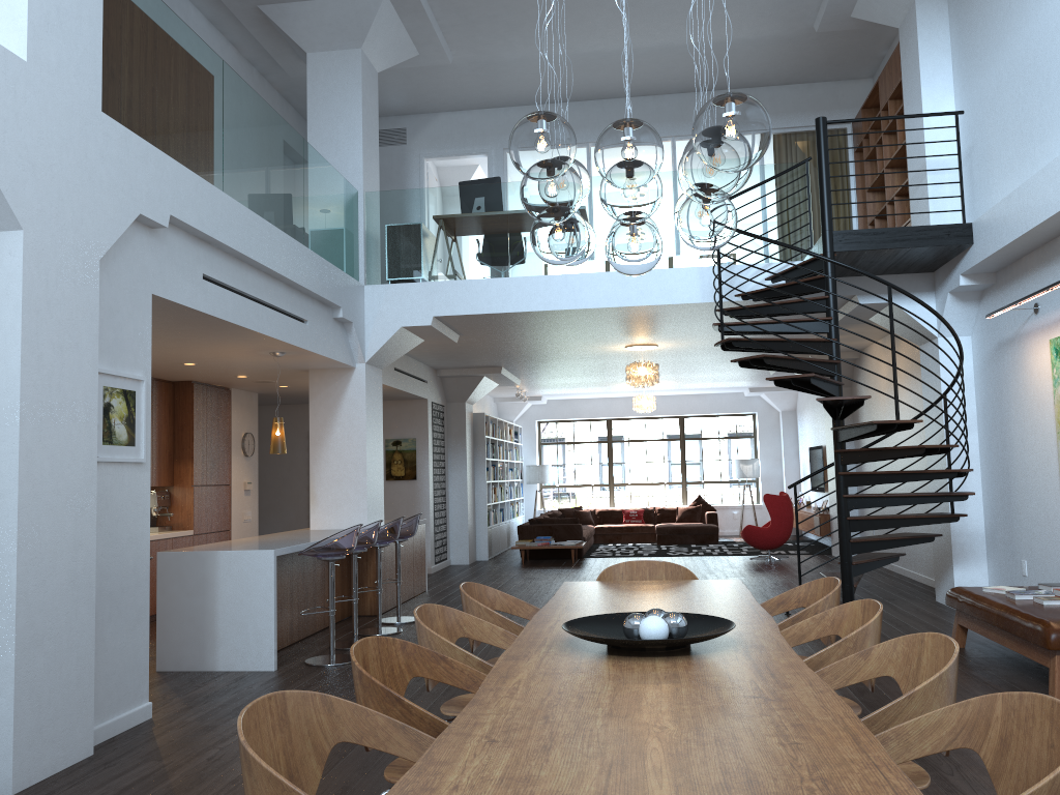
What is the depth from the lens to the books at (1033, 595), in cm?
602.6
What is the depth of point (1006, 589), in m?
6.33
